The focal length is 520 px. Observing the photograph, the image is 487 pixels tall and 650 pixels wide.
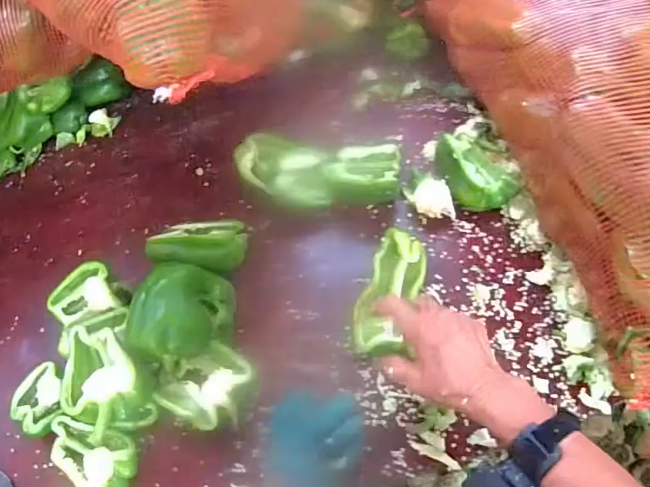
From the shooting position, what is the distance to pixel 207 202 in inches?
25.98

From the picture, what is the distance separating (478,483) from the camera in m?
0.354

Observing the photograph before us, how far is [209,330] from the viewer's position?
0.494m

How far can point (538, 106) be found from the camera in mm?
522

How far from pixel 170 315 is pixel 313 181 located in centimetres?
24.3

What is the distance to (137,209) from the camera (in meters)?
0.647

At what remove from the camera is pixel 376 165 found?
626mm

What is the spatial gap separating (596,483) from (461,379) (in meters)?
0.140

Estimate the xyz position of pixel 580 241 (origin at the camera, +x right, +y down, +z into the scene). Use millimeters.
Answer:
(268, -13, 499)

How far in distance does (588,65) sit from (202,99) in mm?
548

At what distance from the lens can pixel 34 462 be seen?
45.8 centimetres

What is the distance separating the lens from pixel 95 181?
0.679m

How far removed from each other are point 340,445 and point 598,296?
30.0cm

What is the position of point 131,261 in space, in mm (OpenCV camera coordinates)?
(-239, 16, 612)

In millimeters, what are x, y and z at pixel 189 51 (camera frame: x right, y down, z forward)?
(-100, -152, 368)

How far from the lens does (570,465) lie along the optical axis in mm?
305
